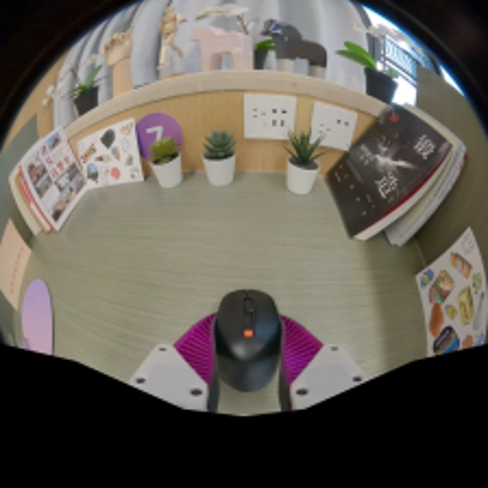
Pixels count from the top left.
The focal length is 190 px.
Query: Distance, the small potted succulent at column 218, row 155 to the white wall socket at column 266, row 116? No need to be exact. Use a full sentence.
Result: The straight-line distance between the small potted succulent at column 218, row 155 and the white wall socket at column 266, row 116 is 11 cm.
